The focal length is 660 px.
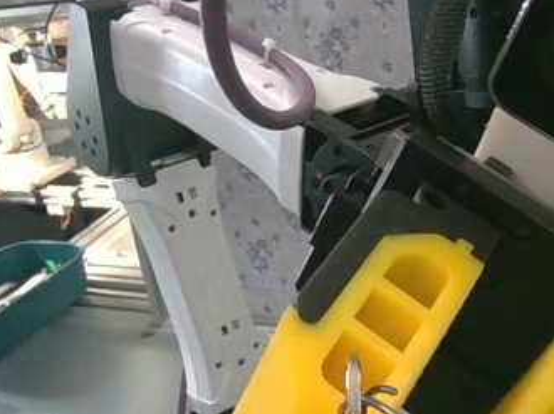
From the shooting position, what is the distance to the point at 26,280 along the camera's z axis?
1.034 m

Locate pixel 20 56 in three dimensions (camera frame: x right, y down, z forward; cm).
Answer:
(-40.1, -23.7, 109.8)

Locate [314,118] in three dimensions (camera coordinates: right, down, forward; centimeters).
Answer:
(1.7, -3.9, 29.0)

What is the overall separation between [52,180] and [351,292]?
1.395 meters

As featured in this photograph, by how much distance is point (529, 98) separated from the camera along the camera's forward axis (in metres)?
0.131

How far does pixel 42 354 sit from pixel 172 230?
49.6 centimetres

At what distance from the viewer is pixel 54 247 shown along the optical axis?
1023 millimetres

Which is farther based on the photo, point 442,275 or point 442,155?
point 442,155

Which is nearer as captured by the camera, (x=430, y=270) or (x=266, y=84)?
(x=430, y=270)

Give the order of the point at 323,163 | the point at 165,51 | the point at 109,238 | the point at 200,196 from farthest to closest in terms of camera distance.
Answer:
the point at 109,238
the point at 200,196
the point at 165,51
the point at 323,163

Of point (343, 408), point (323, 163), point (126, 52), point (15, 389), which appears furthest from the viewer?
point (15, 389)

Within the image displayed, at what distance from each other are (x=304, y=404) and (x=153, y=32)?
1.037 feet

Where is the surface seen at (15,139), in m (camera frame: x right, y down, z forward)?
(-0.528, -0.134, 1.407)

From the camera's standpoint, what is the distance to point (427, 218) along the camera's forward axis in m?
0.134

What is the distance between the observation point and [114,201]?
1333 millimetres

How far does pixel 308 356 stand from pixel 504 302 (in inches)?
2.39

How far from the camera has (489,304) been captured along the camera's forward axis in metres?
0.150

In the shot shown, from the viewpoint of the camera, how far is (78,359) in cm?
85.6

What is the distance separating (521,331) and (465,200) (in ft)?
0.112

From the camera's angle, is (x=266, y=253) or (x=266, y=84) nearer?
(x=266, y=84)

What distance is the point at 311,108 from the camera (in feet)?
0.968

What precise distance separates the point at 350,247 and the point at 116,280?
0.955m

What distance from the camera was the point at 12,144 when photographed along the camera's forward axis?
4.632 ft
